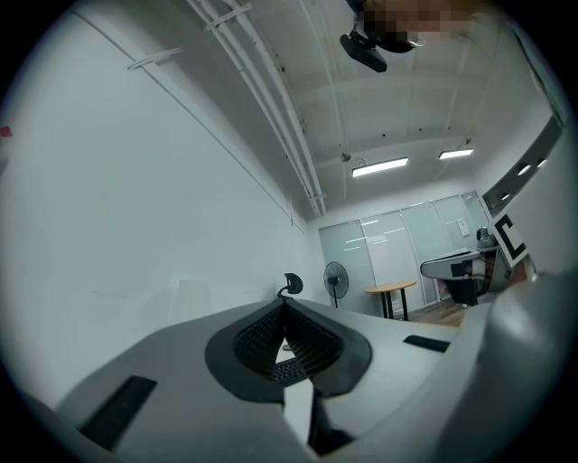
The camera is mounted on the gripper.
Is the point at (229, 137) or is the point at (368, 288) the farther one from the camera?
The point at (368, 288)
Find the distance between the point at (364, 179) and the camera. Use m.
3.65 m
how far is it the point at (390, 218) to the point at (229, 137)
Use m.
3.85 m
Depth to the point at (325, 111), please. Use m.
2.08 m
